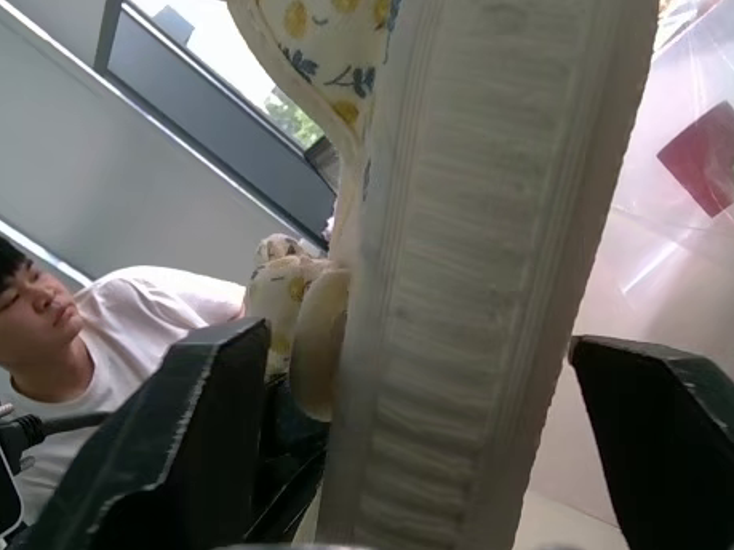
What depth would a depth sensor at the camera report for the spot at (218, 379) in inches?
3.0 in

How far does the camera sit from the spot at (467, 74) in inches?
3.5 in

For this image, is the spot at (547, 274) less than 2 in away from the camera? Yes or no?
no

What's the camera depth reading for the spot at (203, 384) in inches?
2.8 in

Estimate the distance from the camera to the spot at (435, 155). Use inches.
3.6 in

